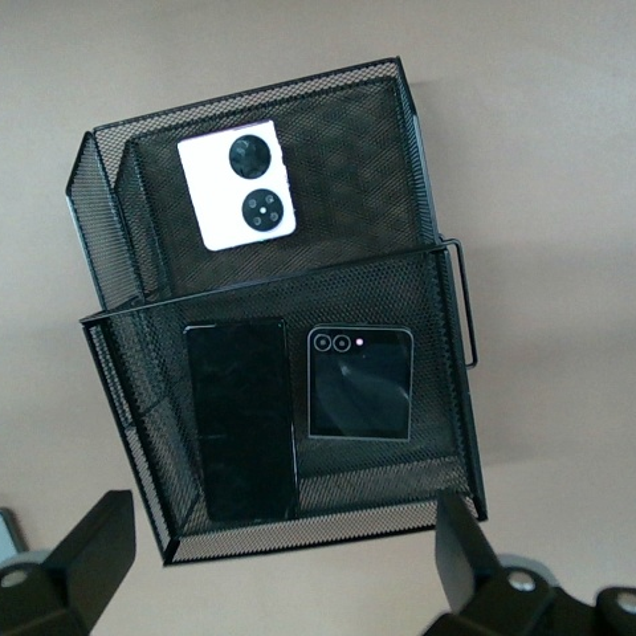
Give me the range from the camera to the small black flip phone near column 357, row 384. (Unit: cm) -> About 35.4 cm.
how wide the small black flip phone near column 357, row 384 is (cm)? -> Maybe 7.0 cm.
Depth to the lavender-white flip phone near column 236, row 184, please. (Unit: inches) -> Somewhere near 17.8 in.
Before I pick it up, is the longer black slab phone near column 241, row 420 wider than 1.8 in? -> Yep
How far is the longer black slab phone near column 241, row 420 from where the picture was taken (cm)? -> Estimated at 37.4 cm.
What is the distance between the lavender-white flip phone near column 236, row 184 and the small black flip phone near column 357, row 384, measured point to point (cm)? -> My estimate is 21.5 cm.
